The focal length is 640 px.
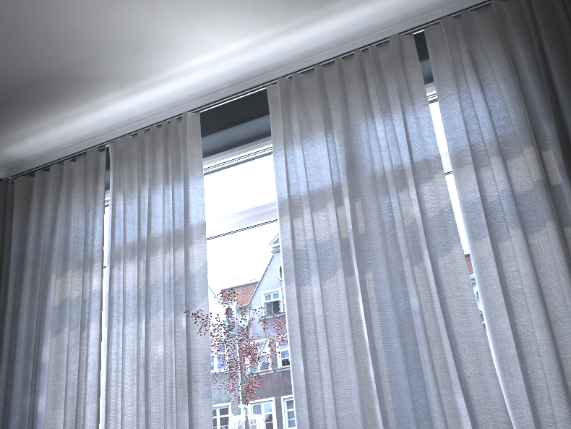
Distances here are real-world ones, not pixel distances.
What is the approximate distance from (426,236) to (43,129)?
2.66 metres

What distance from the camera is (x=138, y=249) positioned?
3.53 m

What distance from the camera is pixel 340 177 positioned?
3159 mm

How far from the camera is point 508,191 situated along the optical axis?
2.79 m

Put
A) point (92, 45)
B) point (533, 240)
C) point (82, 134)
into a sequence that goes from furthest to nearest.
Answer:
point (82, 134), point (92, 45), point (533, 240)

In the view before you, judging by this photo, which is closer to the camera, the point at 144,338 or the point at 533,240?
the point at 533,240

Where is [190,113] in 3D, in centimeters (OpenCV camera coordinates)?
(-56, -59, 372)

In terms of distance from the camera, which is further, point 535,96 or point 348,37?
point 348,37

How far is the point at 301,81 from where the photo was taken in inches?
136

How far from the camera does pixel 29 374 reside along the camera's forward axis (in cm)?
366

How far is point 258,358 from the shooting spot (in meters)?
3.21

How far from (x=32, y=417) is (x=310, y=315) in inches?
68.3

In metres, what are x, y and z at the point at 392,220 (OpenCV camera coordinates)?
(0.48, 0.03, 2.92)

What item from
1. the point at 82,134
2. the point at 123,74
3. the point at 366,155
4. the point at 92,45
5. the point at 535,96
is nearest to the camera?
the point at 535,96

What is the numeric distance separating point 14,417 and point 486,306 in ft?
8.75

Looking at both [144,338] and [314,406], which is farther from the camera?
[144,338]

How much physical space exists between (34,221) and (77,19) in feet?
4.61

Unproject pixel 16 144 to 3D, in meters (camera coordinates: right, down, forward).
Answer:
(-1.83, -0.48, 4.29)

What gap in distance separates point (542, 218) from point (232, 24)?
1842 millimetres

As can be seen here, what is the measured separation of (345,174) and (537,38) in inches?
41.6

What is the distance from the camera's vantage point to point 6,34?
10.8 feet

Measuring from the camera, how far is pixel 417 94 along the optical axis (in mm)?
3138

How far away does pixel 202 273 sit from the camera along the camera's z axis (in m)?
3.35
